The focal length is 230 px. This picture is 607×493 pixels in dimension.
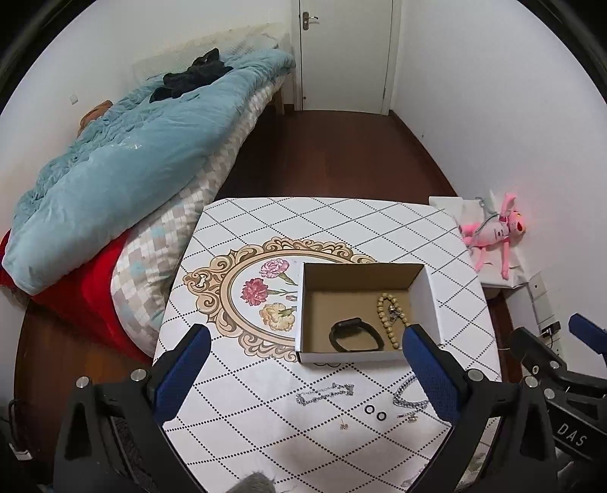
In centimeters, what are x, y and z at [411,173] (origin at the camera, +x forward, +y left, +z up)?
(133.9, -69.3, 54.9)

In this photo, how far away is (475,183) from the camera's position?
89.9 cm

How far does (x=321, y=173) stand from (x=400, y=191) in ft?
1.543

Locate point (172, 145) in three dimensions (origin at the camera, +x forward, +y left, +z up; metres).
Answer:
(0.427, 0.305, 0.258)

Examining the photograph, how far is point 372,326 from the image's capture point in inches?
12.84

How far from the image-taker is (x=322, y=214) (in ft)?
1.519

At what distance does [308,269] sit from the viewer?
31.8cm

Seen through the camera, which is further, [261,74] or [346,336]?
[261,74]

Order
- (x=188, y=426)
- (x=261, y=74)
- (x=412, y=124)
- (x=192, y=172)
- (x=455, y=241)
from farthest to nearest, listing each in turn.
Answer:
(x=412, y=124), (x=261, y=74), (x=192, y=172), (x=455, y=241), (x=188, y=426)

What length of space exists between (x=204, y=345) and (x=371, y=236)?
381mm

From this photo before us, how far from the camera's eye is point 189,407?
25.1 centimetres

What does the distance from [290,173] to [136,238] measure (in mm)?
1059

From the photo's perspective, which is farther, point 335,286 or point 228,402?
point 335,286

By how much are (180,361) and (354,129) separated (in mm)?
2032

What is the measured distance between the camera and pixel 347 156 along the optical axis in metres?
1.430

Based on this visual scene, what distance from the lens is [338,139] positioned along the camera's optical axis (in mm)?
1579

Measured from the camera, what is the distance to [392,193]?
1.210 meters

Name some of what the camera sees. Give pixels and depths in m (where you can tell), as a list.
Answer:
- cardboard box (364, 311): 0.340 m
- desk (342, 228): 0.441 m
- tiny pendant (344, 426): 0.244 m
- thin silver bracelet (324, 393)
- black wristband (357, 336): 0.317 m
